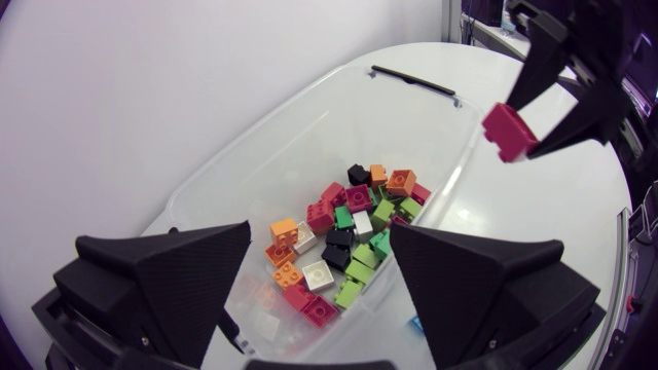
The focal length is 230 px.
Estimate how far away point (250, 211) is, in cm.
25.6
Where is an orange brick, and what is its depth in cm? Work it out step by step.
Position in the image: (284, 227)
Edge pixels: (271, 235), (297, 230)
Span in pixels = sqrt((297 - 271)**2 + (235 - 230)**2) = 26 px
Physical span ~ 3.3 cm
Distance = focal length * physical span / span in pixels = 230 * 3.3 / 26 = 29.2 cm
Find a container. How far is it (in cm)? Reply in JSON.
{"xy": [366, 119], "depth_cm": 31.6}
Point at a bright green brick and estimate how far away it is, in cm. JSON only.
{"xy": [351, 287], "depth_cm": 24.2}
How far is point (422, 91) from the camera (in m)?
0.225
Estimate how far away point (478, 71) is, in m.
0.532
